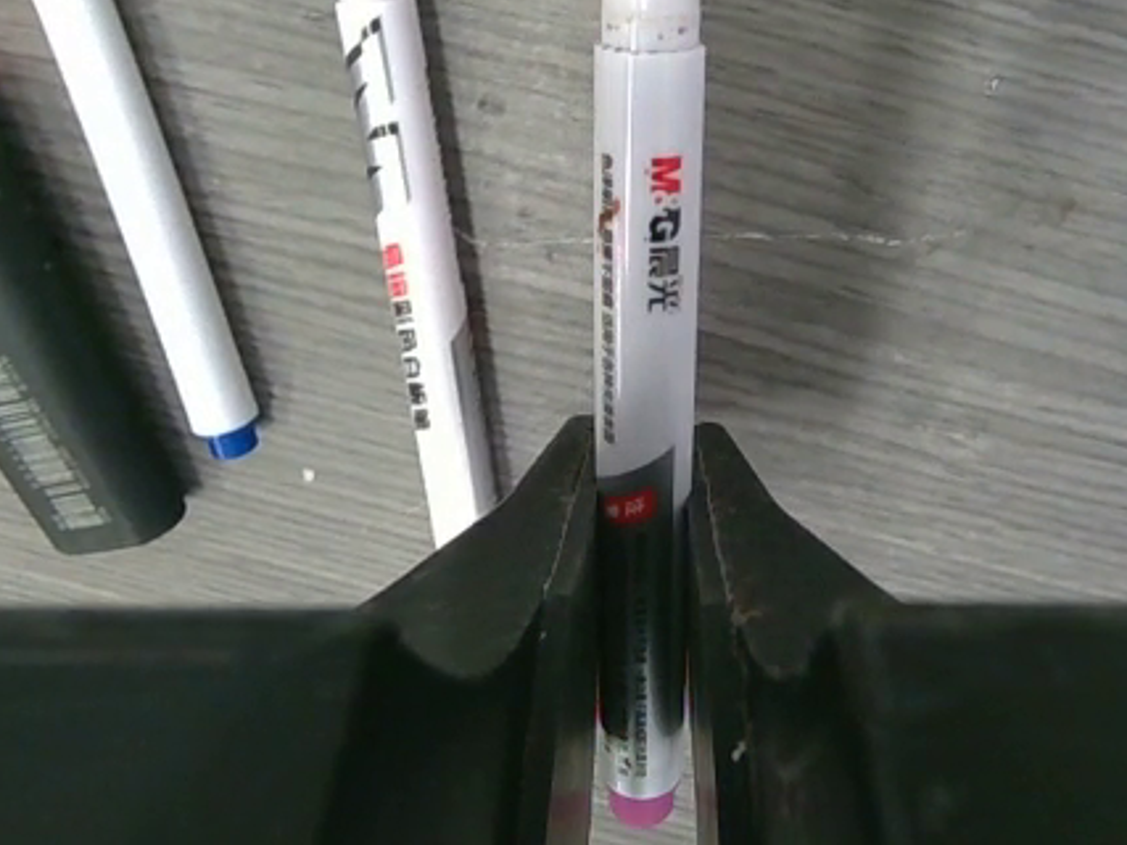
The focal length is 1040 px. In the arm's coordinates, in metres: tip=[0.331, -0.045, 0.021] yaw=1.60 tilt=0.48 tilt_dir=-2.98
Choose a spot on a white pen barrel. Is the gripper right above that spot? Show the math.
White pen barrel: at (77, 14)
Going straight down, the gripper lands at: (643, 442)
Offset right in the picture ≈ -0.074 m
Offset up in the picture ≈ 0.059 m
Picture right, in the arm's axes = (cos(yaw), sin(yaw)) = (cos(1.60), sin(1.60)) = (-0.029, 1.000)
Picture up, in the arm's axes = (-sin(yaw), cos(yaw)) = (-1.000, -0.029)
Move = offset right × picture right + offset up × picture up = -0.074 × (-0.029, 1.000) + 0.059 × (-1.000, -0.029) = (-0.057, -0.076) m
Target = tip + move = (0.331, -0.045) + (-0.057, -0.076) = (0.274, -0.121) m
Length of the move = √((-0.057)² + (-0.076)²) = 0.095 m
Lined up (within 0.02 m)? 0.095 ≥ 0.02, so no
